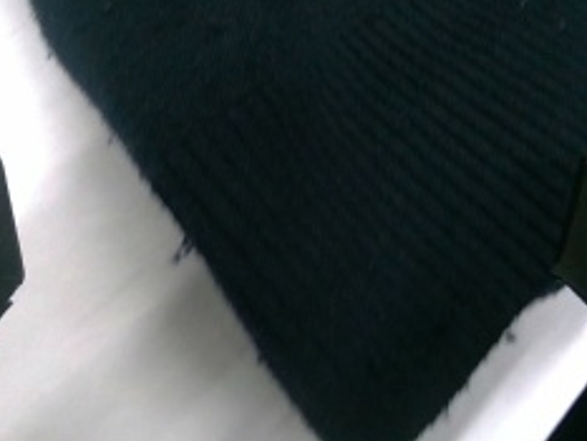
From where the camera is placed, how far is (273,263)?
0.10 meters

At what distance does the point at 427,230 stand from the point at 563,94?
46 millimetres

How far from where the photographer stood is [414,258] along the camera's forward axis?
110 millimetres

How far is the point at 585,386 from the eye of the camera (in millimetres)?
133

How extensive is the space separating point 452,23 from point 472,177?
0.04 m

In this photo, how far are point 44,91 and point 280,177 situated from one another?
0.07 m

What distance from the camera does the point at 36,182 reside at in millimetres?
131

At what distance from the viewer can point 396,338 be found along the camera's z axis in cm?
10.5

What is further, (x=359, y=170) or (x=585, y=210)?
(x=359, y=170)

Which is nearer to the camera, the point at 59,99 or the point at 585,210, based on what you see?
the point at 585,210

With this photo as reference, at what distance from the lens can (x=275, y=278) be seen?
0.10 metres

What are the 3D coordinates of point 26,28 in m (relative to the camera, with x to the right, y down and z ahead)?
(-0.072, -0.052, 0.143)

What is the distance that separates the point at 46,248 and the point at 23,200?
1.4cm

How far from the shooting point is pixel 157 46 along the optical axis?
112 millimetres

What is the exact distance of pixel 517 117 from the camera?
0.12 m

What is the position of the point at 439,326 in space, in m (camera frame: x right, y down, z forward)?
(0.028, 0.020, 0.107)

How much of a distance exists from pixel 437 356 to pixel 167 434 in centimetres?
6.0

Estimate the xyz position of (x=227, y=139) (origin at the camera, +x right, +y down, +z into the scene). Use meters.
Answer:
(-0.013, -0.016, 0.108)

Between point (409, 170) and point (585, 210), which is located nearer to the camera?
point (585, 210)

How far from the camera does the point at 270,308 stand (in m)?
0.10

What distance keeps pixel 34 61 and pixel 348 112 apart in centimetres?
8.5
